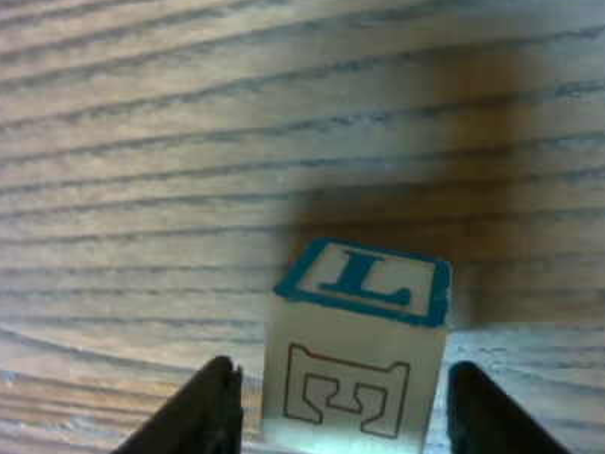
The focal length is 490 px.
Lining up the fingers on the whitish cube at (361, 343) means moving them 0.1 cm right and 1.7 cm up.
